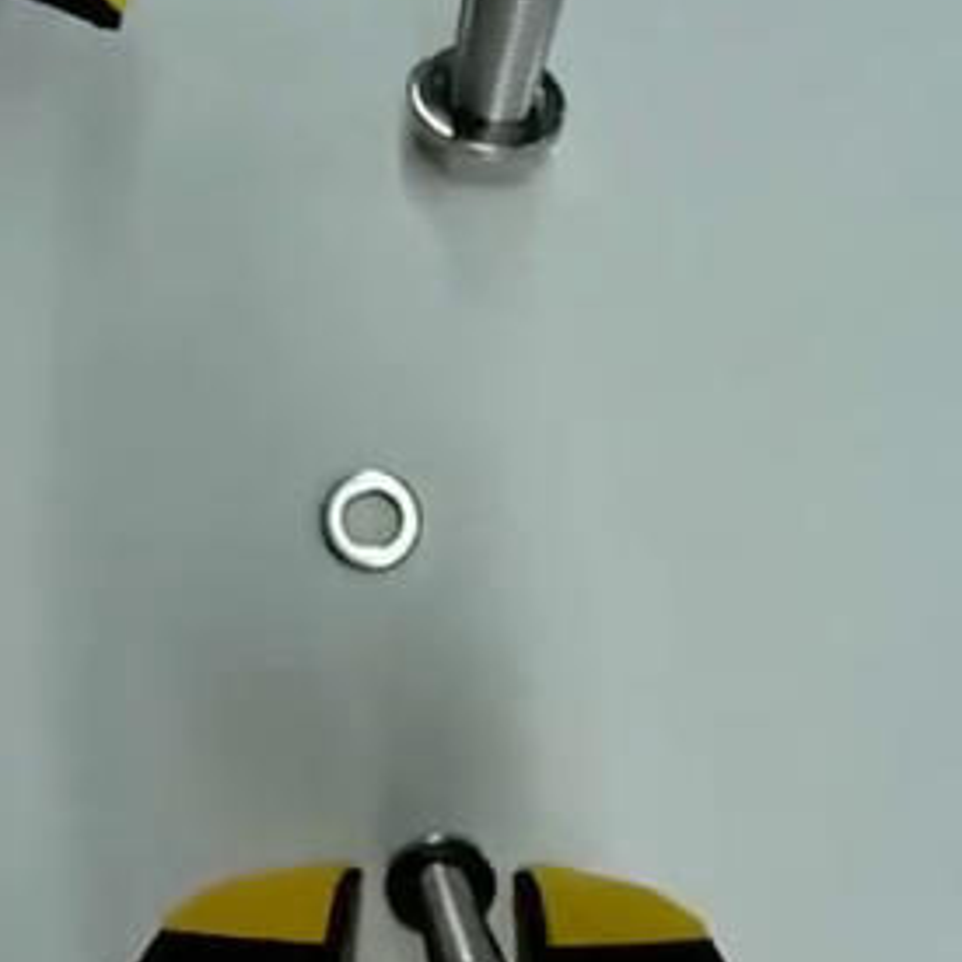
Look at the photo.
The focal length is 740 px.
Looking at the picture, what's the actual width of the small washer? -> 1.8 cm
